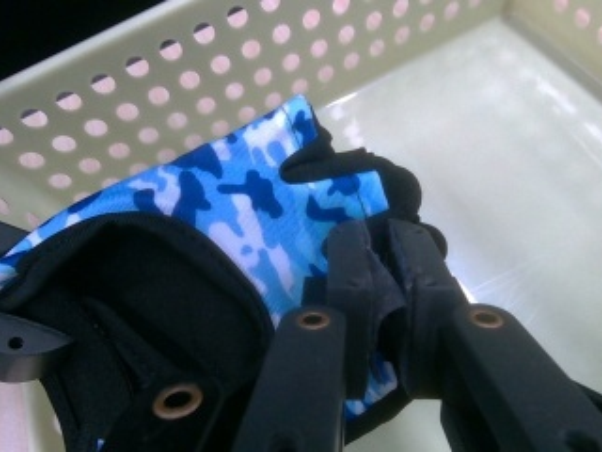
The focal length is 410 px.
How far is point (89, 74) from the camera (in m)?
0.16
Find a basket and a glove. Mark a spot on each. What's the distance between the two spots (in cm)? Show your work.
Basket: at (548, 104), depth ≈ 20.3 cm
Glove: at (162, 270), depth ≈ 9.6 cm
Offset in the image plane ≈ 16.3 cm
Depth offset = 20.3 - 9.6 = 10.7 cm
Straight-line distance = √(offset in the image plane² + depth offset²) = √(16.3² + 10.7²) = 19.5 cm
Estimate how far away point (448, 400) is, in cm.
6.9
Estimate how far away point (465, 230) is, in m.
0.18
